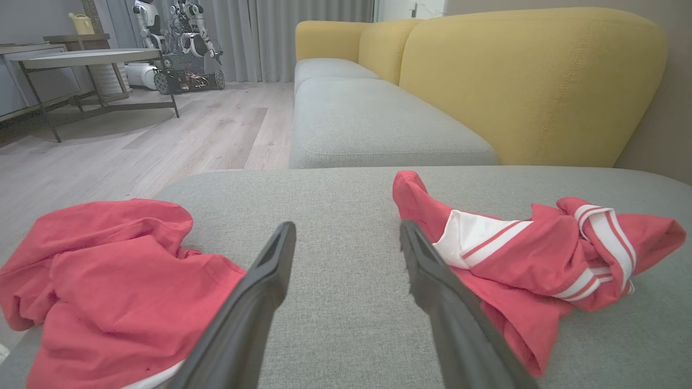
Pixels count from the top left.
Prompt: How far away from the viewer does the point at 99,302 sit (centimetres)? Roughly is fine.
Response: Maybe 19 cm.

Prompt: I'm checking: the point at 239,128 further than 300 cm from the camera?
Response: no

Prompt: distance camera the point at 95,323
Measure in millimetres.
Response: About 187 mm from the camera.

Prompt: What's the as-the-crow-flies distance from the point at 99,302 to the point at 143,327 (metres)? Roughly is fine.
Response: 0.04 m

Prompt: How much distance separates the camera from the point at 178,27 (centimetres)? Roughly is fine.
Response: I'd estimate 268 cm.

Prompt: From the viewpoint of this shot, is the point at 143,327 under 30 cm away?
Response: yes

